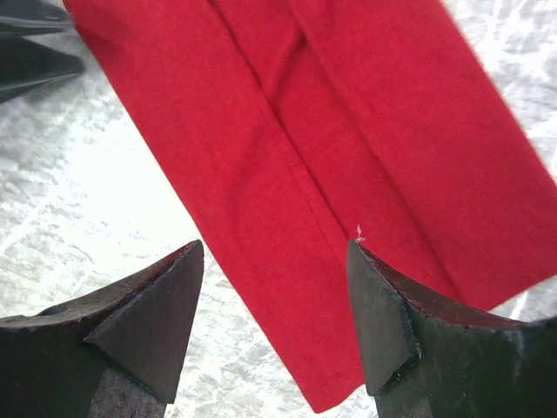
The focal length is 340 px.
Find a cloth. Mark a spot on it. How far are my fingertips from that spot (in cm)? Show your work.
Where the fingertips would meet: pixel (272, 249), depth ~ 14.9 cm
Cloth: pixel (306, 124), depth ~ 28.1 cm
Ahead = object depth - fingertip depth = 28.1 - 14.9 = 13.2 cm
Right of the fingertips ~ 2.3 cm
Down from the fingertips ~ -8.7 cm
Total distance = sqrt(ahead**2 + right**2 + down**2) = sqrt(13.2**2 + 2.3**2 + (-8.7)**2) = 16.0 cm
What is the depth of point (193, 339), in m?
0.322
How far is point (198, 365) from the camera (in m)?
0.325
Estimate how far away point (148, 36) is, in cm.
28.2
